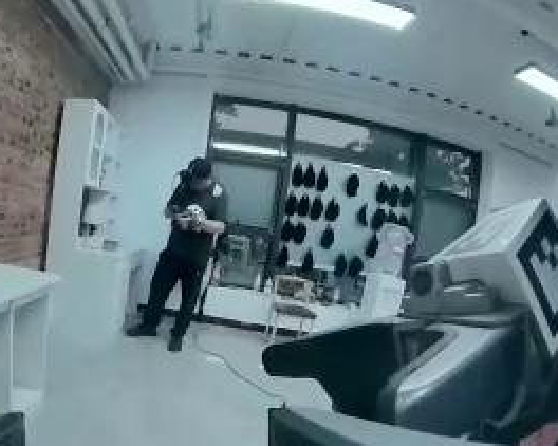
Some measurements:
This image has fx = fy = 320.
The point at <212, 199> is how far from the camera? 2.4 meters
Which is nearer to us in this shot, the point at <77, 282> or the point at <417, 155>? The point at <77, 282>
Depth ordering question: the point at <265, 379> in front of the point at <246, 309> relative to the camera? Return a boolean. True
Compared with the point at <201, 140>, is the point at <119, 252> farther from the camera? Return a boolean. False
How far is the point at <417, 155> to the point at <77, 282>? 4.0 meters
